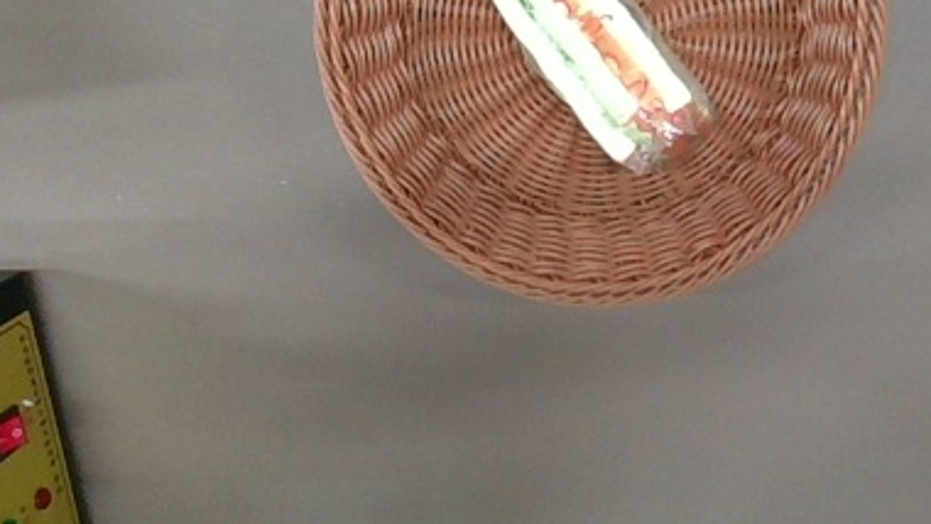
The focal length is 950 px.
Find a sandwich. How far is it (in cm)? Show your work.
Pixel: (599, 45)
Opposite edges: (542, 78), (628, 8)
Apparent size = √((628 − 542)² + (78 − 8)²) = 111 px
Real size ≈ 5.2 cm
Depth = focal length × real size / apparent size = 950 × 5.2 / 111 = 44.5 cm
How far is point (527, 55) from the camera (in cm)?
51.8
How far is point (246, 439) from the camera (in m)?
0.634
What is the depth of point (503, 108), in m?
0.545
